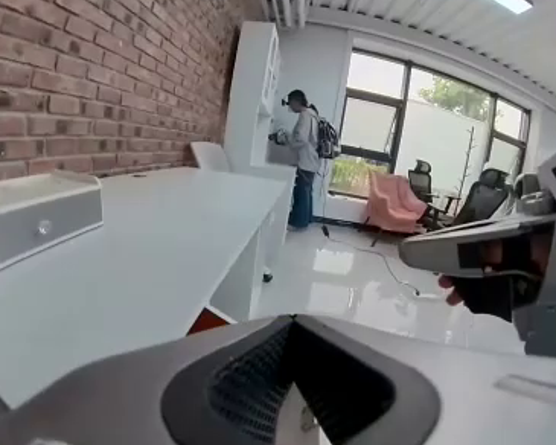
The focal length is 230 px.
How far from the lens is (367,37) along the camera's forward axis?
2.45 metres

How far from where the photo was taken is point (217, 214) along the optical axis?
53.0 centimetres

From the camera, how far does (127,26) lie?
58.2 centimetres

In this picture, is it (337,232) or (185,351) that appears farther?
(337,232)

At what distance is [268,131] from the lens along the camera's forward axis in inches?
93.45

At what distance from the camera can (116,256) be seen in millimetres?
280

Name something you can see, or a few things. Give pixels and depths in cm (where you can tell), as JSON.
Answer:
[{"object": "white box", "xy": [17, 223]}, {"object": "desk", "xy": [146, 275], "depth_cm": 25.9}]

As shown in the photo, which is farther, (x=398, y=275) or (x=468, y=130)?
(x=468, y=130)

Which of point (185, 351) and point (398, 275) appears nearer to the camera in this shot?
point (185, 351)

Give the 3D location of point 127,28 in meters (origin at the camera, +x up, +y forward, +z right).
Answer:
(0.681, 0.585, -0.553)

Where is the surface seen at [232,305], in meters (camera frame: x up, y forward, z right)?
(-0.399, 1.070, -0.221)

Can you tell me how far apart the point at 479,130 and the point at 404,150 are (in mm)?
1544

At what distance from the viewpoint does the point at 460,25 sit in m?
1.80

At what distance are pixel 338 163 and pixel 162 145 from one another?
2.64m

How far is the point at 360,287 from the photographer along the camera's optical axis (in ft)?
5.68

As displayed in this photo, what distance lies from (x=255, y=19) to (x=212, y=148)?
161.6 cm

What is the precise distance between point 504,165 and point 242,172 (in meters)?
4.53

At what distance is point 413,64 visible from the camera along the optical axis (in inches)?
106.35
